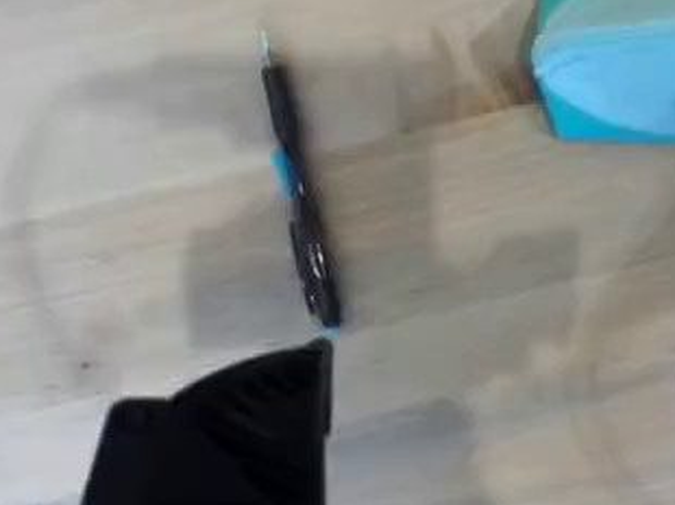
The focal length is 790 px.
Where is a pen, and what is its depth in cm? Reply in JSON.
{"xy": [288, 159], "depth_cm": 38.7}
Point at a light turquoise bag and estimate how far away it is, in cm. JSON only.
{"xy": [667, 66], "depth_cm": 32.0}
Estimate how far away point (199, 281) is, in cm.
39.7
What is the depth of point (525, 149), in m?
0.401
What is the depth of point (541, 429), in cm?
42.0
